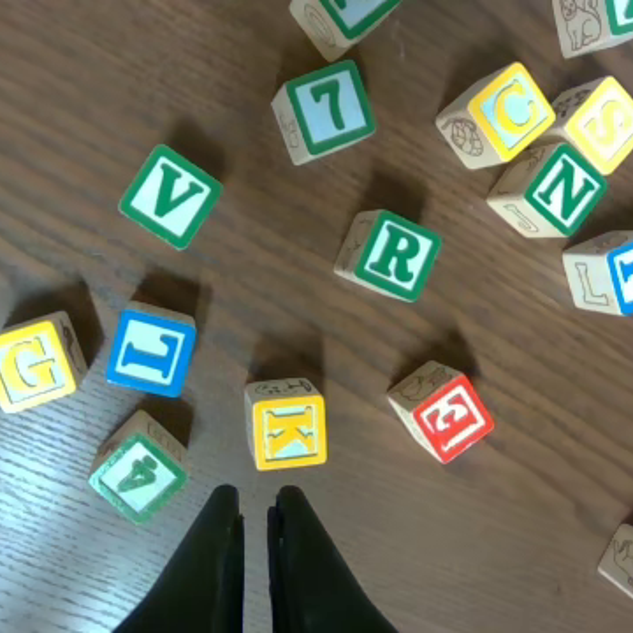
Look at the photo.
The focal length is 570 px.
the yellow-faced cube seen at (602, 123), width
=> around 1.5 inches
